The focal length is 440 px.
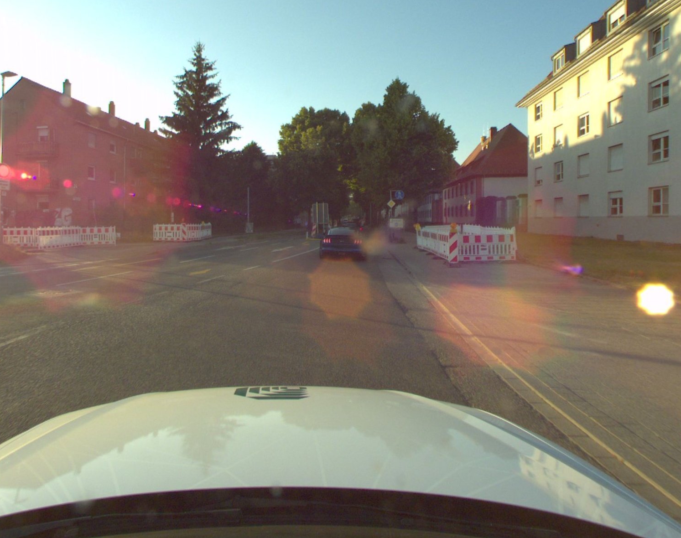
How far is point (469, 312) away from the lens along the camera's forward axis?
27.2 ft

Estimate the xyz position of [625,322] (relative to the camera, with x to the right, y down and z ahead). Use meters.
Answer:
(4.19, 0.74, 7.73)

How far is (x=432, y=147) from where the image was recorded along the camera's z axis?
29695 millimetres

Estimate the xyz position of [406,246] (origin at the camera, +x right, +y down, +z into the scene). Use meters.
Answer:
(3.57, -1.36, 26.77)

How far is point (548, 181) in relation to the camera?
126ft

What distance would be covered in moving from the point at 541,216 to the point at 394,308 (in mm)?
35714

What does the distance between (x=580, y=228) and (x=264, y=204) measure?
40089 mm

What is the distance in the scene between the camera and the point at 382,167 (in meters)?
29.9

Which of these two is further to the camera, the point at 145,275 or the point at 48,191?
the point at 48,191

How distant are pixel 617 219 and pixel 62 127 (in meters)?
38.8

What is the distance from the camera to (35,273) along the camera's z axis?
1178 cm

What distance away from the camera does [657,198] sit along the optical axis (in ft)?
84.9

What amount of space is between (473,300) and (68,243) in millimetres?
20088

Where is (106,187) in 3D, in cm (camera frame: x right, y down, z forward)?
(-2124, -711, 3652)

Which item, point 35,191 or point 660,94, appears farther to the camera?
point 35,191

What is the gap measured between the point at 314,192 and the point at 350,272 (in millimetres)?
40570

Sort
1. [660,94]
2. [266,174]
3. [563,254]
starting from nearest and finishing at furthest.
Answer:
[563,254], [660,94], [266,174]

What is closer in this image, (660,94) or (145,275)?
(145,275)

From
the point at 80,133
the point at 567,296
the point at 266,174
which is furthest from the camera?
the point at 266,174

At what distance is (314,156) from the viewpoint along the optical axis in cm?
5152

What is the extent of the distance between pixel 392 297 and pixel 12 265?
1331 centimetres

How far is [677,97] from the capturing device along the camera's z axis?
23460 mm

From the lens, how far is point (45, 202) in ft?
113
